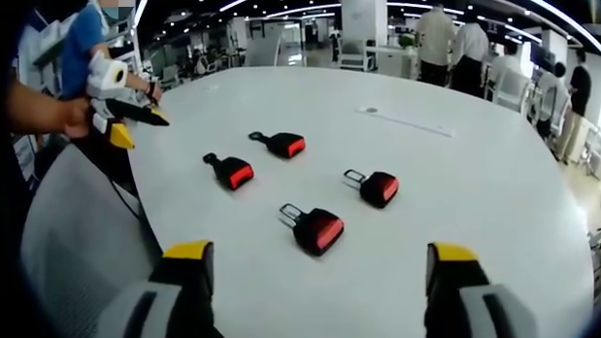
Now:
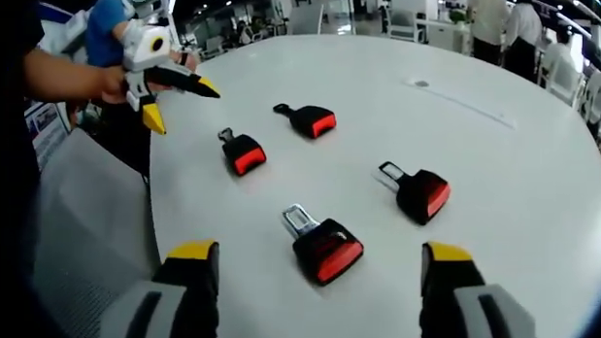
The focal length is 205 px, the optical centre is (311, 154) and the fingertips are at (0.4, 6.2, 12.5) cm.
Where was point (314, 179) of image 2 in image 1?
[295, 186]
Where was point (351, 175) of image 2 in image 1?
[324, 181]
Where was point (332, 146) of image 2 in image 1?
[305, 163]
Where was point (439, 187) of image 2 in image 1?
[390, 181]
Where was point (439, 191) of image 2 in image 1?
[390, 184]
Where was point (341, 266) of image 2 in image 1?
[331, 238]
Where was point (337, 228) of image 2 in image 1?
[323, 212]
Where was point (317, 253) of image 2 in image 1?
[313, 230]
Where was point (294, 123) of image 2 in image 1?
[270, 147]
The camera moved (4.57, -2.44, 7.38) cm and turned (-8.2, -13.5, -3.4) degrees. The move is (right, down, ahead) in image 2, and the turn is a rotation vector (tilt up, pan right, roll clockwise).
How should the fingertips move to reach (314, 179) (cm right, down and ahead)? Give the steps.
Match in image 1: (295, 186)
Lens distortion: small
Corrected for the turn = (295, 186) rotated by (8.2, 13.5, 3.4) degrees = (343, 157)
Shift in x = 343 - 314 = 29 px
Pixels from centre = 343 - 311 = 32 px
Depth = (focal length * move right - pixels from centre * move ahead) / shift = (205 * 4.57 - 32 * 7.38) / 29 = (936.85 - 236.16) / 29 = 700.69 / 29 = 24.2 cm
Right of the camera = (x - centre x) * depth / focal length = (314 - 311) * 24.2 / 205 = 0.4 cm
Down from the camera = (y - centre y) * depth / focal length = (179 - 154) * 24.2 / 205 = 3.0 cm
From the fingertips = (right, down, depth) - fingertips = (0.4, 3.0, 24.2) - (0.4, 6.2, 12.5) = (0.0, -3.2, 11.7) cm
Between the fingers? no
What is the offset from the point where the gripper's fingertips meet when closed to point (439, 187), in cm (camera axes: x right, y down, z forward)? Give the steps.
Match in image 1: (390, 181)
Lens distortion: too large to triangulate
Estimated depth ≈ 17.4 cm
Right of the camera ≈ 12.8 cm
Down from the camera ≈ 3.3 cm
From the fingertips = (right, down, depth) - fingertips = (12.8, 3.3, 17.4) - (0.4, 6.2, 12.5) = (12.4, -2.9, 4.9) cm
Between the fingers? no
